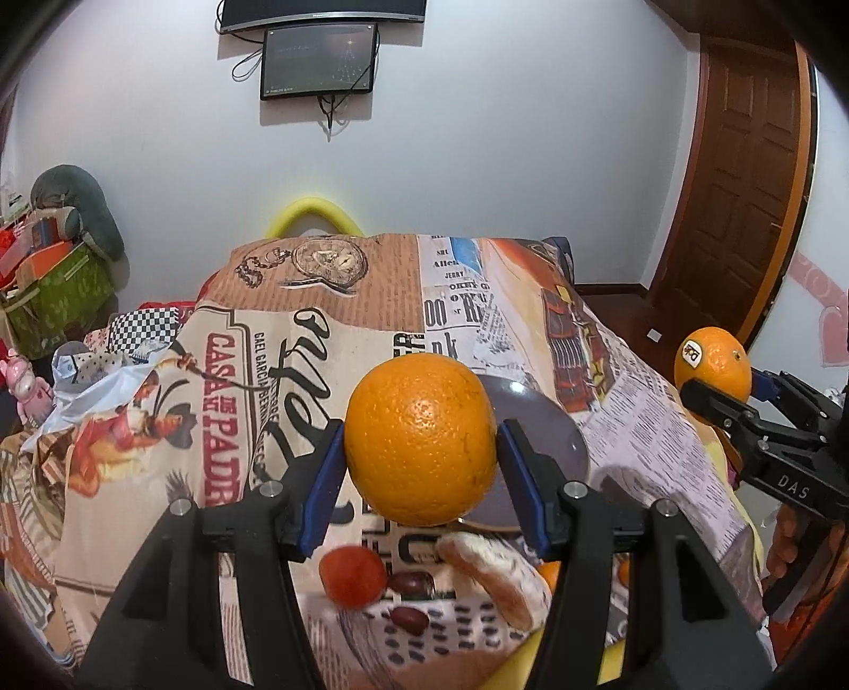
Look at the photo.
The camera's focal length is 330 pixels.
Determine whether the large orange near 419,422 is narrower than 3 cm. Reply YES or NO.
NO
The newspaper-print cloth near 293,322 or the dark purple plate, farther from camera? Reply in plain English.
The newspaper-print cloth, it's more distant.
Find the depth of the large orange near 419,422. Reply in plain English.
10 cm, roughly.
